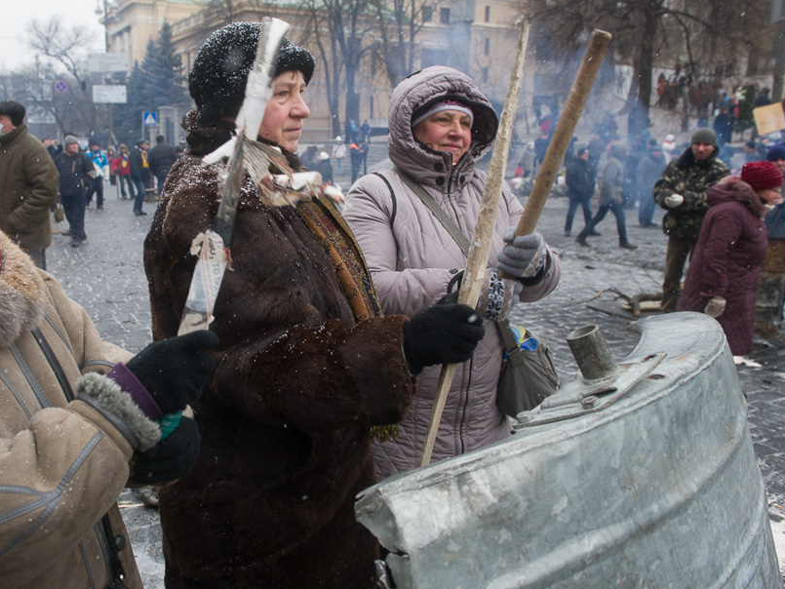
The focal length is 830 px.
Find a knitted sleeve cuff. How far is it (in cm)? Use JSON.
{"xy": [118, 410], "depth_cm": 104.2}
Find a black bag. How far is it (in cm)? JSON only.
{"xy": [524, 372], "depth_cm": 181.5}
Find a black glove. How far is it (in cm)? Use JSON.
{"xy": [176, 369], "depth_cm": 106.0}
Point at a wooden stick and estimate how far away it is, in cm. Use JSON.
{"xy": [483, 230], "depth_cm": 139.9}
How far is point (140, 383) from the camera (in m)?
1.05
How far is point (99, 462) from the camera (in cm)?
101.2
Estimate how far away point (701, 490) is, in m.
1.00
